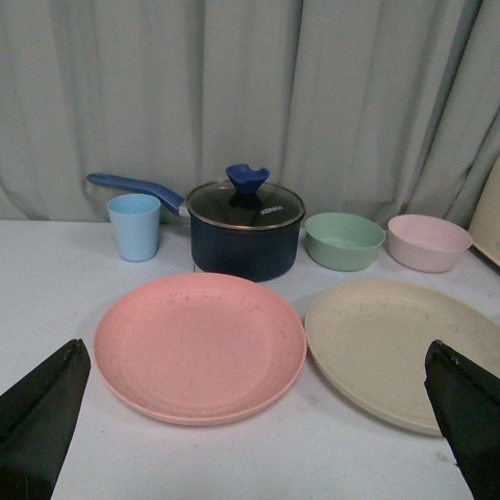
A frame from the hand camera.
forward distance from the gripper tips along the gripper's pointing direction to the pink plate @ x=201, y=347 - 273 millimetres
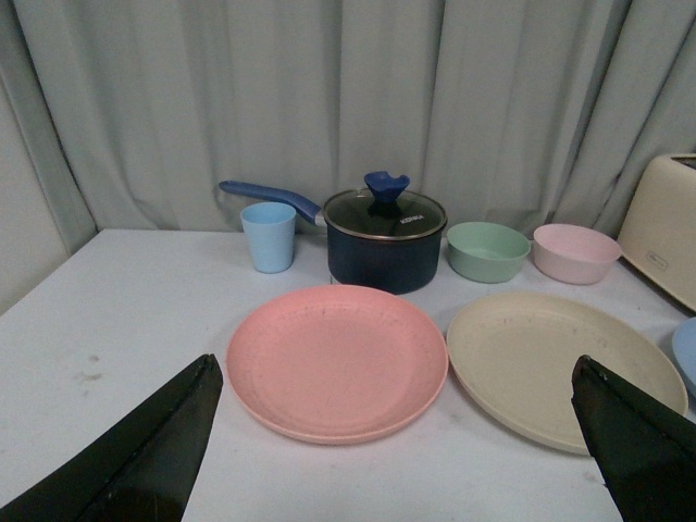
forward distance from the gripper tips along the gripper's pointing direction to the pink plate @ x=337, y=361 - 274 millimetres
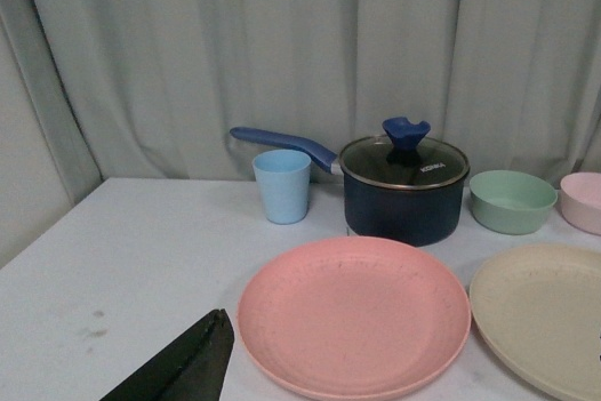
forward distance from the gripper tips along the gripper's pointing direction to the beige plate @ x=587, y=321 - 270 millimetres
